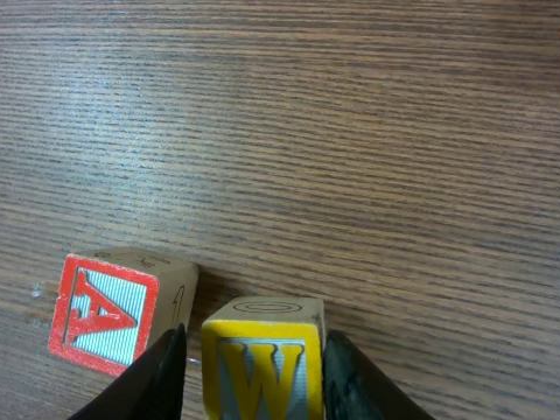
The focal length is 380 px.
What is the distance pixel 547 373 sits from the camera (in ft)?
0.36

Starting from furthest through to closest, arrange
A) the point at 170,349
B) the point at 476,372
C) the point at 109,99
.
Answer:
the point at 109,99 > the point at 476,372 > the point at 170,349

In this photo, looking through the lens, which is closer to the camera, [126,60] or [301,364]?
[301,364]

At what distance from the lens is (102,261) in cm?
10.0

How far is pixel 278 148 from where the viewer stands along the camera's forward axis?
0.12 meters

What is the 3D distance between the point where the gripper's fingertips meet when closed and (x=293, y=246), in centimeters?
3.8

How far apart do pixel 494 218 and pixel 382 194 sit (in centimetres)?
3.2

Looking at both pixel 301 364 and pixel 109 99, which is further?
pixel 109 99

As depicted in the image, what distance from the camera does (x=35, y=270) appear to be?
137mm

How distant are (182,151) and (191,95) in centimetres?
2.0

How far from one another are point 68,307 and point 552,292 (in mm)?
136

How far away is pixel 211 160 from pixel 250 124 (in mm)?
18

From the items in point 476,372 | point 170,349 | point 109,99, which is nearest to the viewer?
point 170,349

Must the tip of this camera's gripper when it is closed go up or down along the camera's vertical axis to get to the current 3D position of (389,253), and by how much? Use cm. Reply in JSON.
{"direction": "up", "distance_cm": 2.1}

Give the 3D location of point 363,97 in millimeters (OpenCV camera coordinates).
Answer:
(26, -35, 120)

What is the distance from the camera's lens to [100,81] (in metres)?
0.14

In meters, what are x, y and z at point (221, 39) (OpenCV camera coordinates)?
(-0.020, -0.059, 0.128)

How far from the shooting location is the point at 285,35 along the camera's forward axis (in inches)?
4.90

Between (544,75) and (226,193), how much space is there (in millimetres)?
100

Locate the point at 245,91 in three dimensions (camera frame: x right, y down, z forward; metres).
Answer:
(-0.012, -0.040, 0.126)

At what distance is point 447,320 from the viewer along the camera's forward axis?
0.12m

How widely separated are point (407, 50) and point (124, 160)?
0.332ft

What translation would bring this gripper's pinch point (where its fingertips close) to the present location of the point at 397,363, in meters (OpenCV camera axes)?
(0.042, 0.012, 0.022)

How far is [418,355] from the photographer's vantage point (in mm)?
116

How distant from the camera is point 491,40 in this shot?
0.12 m

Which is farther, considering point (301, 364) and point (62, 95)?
point (62, 95)

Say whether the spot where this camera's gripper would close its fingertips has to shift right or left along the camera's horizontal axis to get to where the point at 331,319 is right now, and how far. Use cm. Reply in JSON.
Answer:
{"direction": "right", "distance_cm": 2.3}
